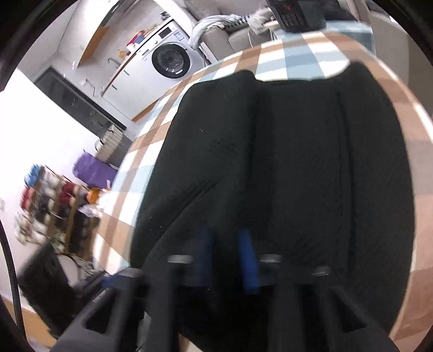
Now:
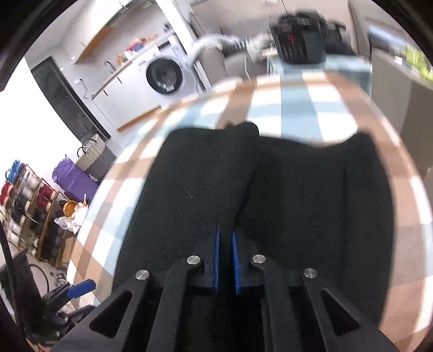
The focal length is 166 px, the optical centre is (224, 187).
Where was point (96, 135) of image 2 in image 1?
[112, 126]
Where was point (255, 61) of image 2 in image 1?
[258, 33]
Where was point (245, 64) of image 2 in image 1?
[249, 38]
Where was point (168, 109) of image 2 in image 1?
[181, 83]
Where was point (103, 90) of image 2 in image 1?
[111, 85]
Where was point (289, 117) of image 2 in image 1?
[294, 67]
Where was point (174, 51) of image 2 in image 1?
[176, 36]
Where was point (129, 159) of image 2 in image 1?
[150, 129]
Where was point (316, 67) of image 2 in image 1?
[316, 31]
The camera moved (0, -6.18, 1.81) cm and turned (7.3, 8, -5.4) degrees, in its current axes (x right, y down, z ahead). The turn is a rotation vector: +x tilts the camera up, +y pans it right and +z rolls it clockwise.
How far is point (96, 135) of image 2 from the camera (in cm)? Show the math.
Match in image 1: (112, 126)
Lens distortion: too large to triangulate
Depth ~ 120.1 cm
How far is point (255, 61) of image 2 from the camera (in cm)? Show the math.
Match in image 1: (258, 33)
Lens distortion: too large to triangulate
Depth ~ 113.5 cm
